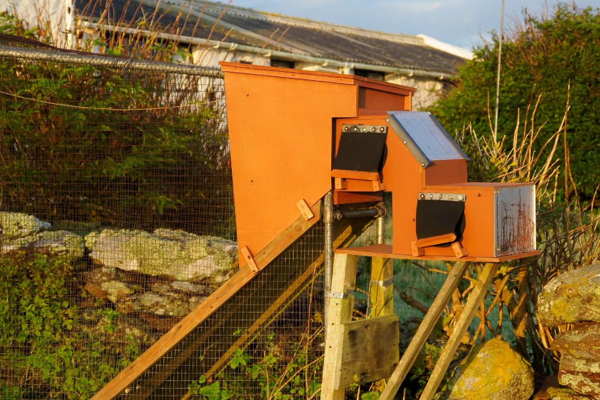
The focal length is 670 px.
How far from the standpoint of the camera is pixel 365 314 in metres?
5.49

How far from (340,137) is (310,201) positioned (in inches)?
18.0

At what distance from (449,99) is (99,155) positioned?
8.76 m

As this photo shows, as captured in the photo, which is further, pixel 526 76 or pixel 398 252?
pixel 526 76

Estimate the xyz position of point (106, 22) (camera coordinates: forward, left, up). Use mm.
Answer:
(10984, 3177, 2921)

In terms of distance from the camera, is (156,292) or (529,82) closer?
(156,292)

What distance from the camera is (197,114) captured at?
509 cm

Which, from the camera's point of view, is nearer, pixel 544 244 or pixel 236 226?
pixel 236 226

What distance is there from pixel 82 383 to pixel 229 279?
144 centimetres

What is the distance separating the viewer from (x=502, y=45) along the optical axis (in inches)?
481

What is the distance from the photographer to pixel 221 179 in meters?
5.06

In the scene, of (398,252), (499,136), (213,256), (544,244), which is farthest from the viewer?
(499,136)

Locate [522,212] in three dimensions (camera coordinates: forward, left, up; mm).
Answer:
(4180, -1408, -78)

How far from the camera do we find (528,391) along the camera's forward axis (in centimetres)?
512

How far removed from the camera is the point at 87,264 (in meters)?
5.15

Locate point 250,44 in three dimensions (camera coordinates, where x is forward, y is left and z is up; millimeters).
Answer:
(12729, 953, 2980)

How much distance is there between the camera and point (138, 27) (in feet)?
24.4

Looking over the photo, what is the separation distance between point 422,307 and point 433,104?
27.9 feet

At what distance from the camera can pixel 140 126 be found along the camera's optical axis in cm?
523

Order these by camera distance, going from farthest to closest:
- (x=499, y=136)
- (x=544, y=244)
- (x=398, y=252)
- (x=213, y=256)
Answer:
1. (x=499, y=136)
2. (x=544, y=244)
3. (x=213, y=256)
4. (x=398, y=252)

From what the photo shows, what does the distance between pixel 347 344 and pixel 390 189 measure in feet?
3.44

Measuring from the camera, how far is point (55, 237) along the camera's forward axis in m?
5.19

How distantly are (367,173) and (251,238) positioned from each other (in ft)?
2.97
